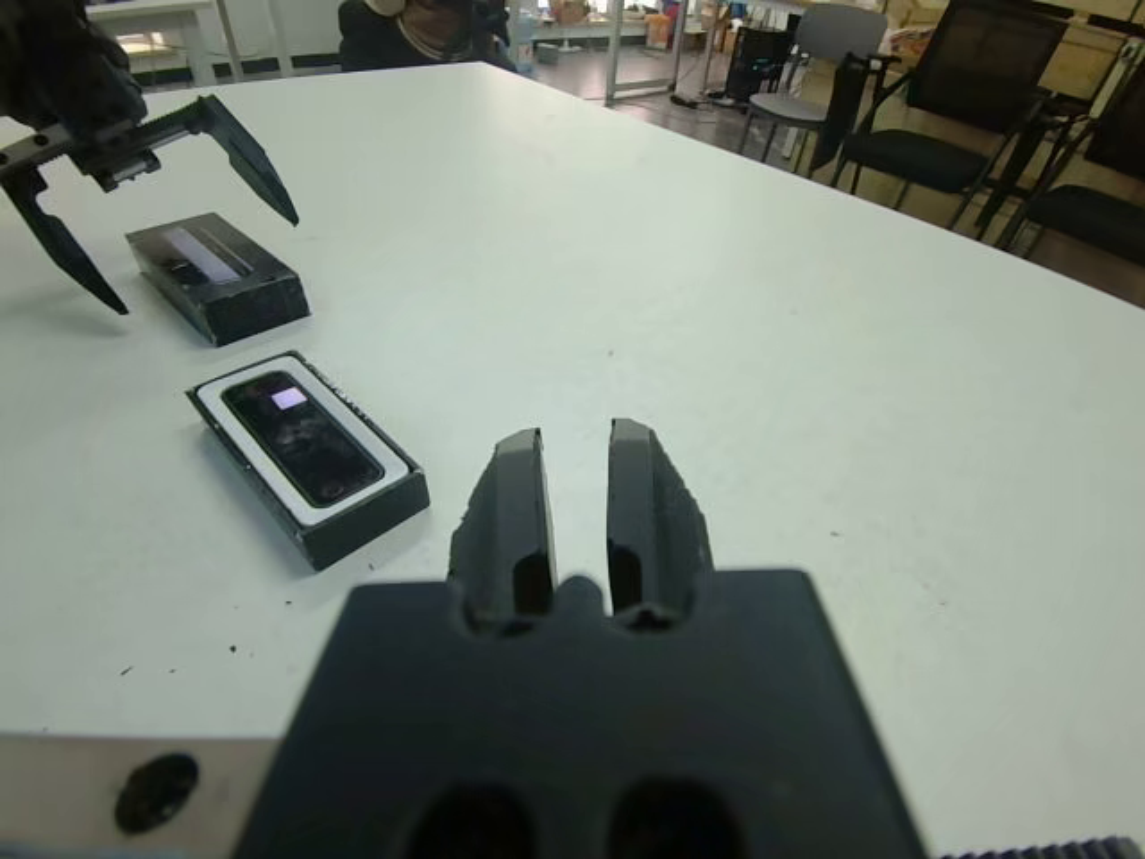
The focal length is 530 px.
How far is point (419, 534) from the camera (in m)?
0.210
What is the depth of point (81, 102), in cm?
24.5
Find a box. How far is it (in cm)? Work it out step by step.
Pixel: (328, 528)
Edges: (254, 487), (360, 410)
Size in pixels = sqrt((360 - 254)^2 + (487 - 410)^2) = 131 px
Actual size ≈ 4.9 cm
Distance = focal length * actual size / size in pixels = 530 * 4.9 / 131 = 19.8 cm
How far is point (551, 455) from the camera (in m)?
0.245
